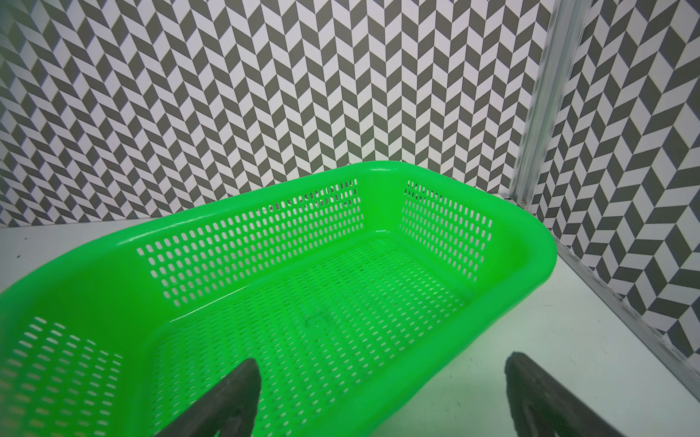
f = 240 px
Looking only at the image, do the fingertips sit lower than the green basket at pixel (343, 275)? yes
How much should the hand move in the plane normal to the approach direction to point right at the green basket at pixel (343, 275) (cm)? 2.8 left, then 10.3 down
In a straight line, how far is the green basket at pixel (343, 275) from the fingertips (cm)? 21.7
